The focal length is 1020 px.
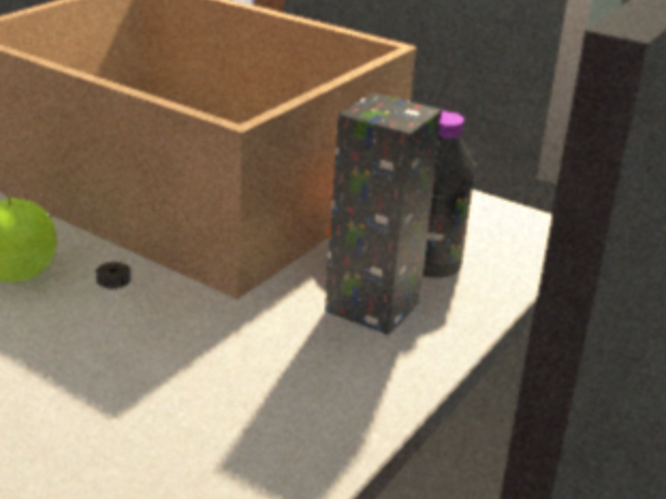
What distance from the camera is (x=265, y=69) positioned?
1199 mm

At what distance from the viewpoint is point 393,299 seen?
0.90 metres

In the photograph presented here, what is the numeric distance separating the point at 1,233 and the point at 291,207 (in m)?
0.27

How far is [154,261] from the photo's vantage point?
99.7 centimetres

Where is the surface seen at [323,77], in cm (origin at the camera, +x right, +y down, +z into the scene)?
(-1.1, -19.5, 115.7)

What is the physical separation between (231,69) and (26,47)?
0.805 feet

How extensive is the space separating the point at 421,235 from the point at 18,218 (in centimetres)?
36.4

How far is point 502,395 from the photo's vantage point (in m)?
1.89

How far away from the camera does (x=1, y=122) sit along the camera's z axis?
1.05m

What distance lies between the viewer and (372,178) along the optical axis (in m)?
0.85

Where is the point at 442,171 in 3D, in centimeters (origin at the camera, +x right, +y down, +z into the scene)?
(10.2, -7.2, 95.5)

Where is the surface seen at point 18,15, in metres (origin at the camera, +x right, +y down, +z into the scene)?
(-0.351, -0.261, 1.107)

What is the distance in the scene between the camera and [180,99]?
1.30 metres

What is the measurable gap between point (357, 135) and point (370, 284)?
0.14 meters

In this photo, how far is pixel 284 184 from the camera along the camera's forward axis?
954 mm

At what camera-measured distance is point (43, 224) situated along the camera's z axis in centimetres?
92.6
